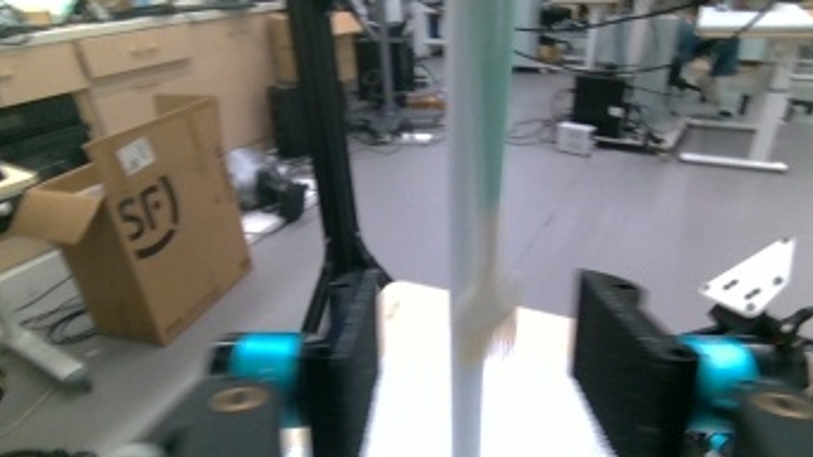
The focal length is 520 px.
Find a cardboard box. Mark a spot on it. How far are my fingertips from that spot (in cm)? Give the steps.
Where the fingertips would meet: pixel (472, 321), depth ≈ 11.4 cm
Cardboard box: pixel (137, 214), depth ≈ 150.4 cm
Forward = object depth - fingertip depth = 150.4 - 11.4 = 139.0 cm
Right of the fingertips ≈ -85.7 cm
Down from the fingertips ≈ -22.0 cm
Total distance = √(forward² + right² + down²) = √(139.0² + (-85.7)² + (-22.0)²) = 164.8 cm
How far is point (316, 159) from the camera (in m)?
1.33
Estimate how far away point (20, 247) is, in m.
2.15
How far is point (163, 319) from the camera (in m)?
1.65
